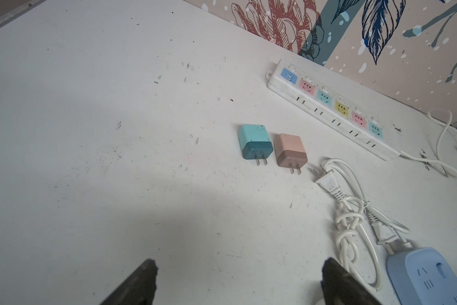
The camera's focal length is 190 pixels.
To line the white square socket block at pixel (297, 86) up vertically with the light blue socket block at pixel (435, 301) in the picture, must the white square socket block at pixel (297, 86) slide to the left? no
Drawing a vertical divider line midway between the light blue socket block at pixel (435, 301) and the white square socket block at pixel (297, 86), which side of it is the white square socket block at pixel (297, 86) on, left or right? left
In 'the light blue socket block at pixel (435, 301) is ___ the camera than the white square socket block at pixel (297, 86)', which phrase, closer to or farther from, would make the sentence right? closer to
